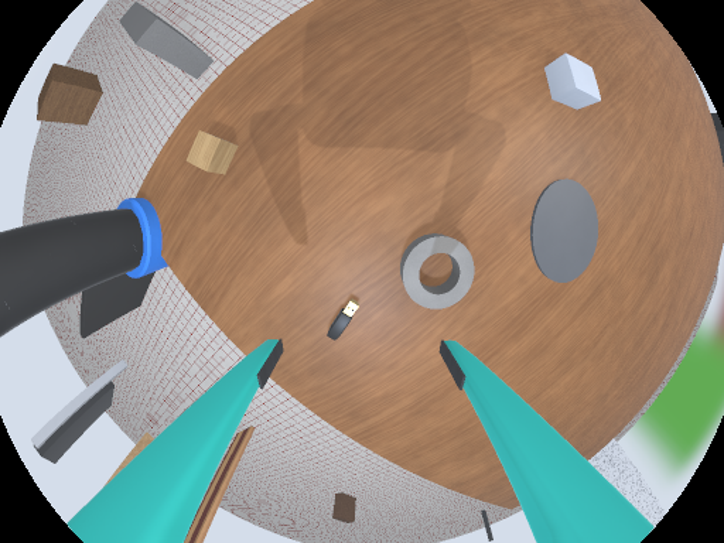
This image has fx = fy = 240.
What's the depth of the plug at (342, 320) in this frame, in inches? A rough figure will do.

8 in

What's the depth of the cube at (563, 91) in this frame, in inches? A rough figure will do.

5 in

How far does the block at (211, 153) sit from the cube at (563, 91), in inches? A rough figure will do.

12 in

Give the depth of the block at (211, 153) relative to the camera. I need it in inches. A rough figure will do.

6 in

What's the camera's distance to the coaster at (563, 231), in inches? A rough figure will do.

7 in

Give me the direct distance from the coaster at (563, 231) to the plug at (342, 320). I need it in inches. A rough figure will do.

9 in

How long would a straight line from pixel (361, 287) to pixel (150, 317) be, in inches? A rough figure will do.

60 in

